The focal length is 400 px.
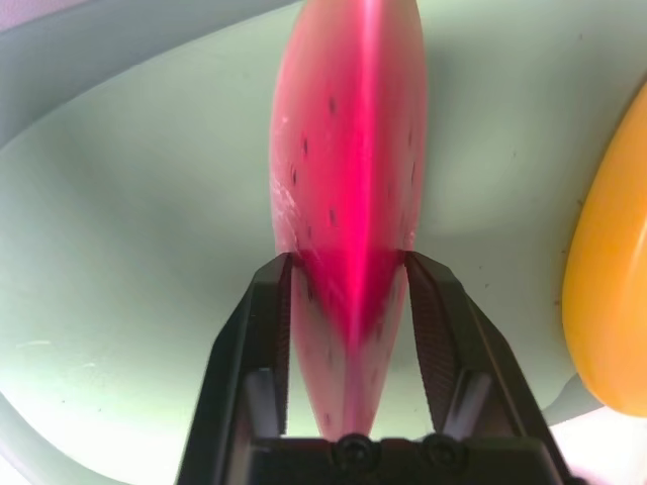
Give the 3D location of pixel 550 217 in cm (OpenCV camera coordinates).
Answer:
(8.6, -0.9, 14.6)

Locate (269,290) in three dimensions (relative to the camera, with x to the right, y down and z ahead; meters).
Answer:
(-0.012, 0.012, 0.100)

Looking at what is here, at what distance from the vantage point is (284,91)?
122 millimetres

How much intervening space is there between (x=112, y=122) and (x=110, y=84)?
0.011 meters

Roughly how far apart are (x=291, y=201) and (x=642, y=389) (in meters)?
0.152

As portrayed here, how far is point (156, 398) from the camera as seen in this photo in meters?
0.160

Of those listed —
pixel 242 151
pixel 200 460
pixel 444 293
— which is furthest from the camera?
pixel 242 151

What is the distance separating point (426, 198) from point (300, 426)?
0.328 feet

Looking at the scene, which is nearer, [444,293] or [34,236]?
[444,293]

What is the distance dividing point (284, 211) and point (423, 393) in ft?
0.326

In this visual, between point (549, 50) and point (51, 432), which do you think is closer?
point (549, 50)

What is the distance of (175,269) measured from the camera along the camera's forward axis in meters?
0.143

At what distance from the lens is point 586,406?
0.580 ft

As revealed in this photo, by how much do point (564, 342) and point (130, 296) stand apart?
17.4 centimetres

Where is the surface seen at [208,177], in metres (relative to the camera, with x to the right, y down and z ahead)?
(-0.036, -0.021, 0.133)

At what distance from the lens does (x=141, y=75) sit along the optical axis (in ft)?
0.398

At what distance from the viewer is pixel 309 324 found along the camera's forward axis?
0.123 meters

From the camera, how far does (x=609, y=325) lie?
0.145 metres

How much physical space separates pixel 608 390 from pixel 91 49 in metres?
0.220

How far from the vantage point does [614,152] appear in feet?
0.451

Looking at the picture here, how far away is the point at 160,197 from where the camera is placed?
0.439 feet

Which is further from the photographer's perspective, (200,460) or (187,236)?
(187,236)

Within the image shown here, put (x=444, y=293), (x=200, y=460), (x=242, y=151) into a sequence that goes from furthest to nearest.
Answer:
(x=242, y=151) → (x=444, y=293) → (x=200, y=460)
